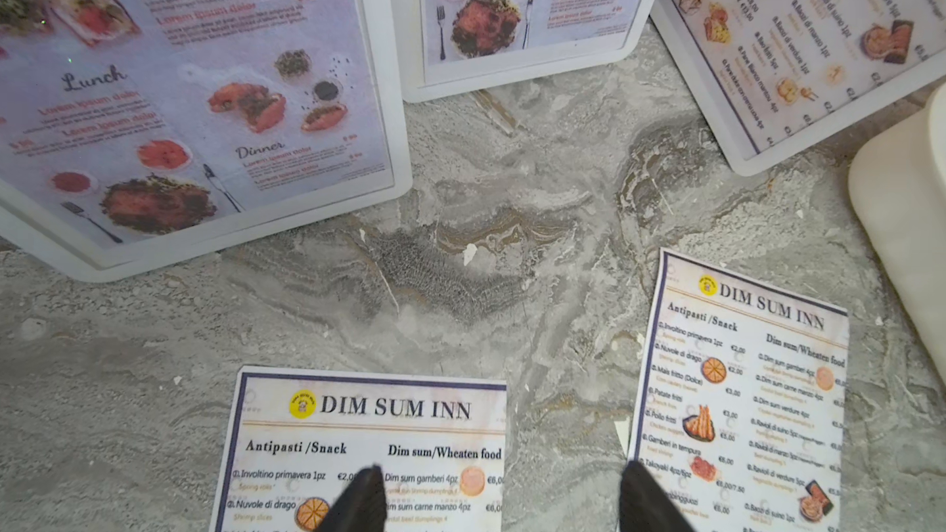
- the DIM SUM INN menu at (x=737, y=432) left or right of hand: right
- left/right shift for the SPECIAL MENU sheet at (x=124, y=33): left 11.6 centimetres
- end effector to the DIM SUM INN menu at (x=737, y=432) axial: 12.3 centimetres
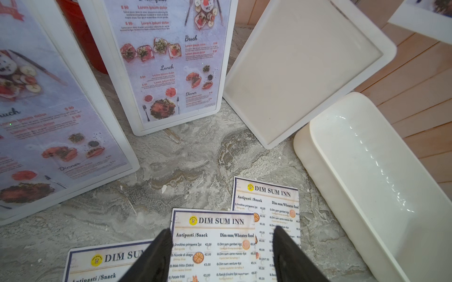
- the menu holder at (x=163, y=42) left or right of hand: left
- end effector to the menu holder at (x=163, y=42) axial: 15.7 centimetres
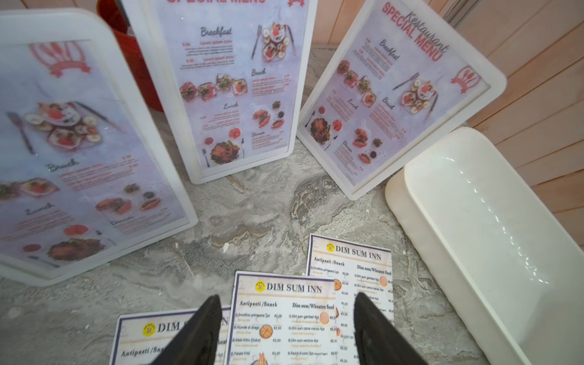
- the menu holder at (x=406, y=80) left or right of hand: right
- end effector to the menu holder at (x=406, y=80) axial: 19.7 centimetres
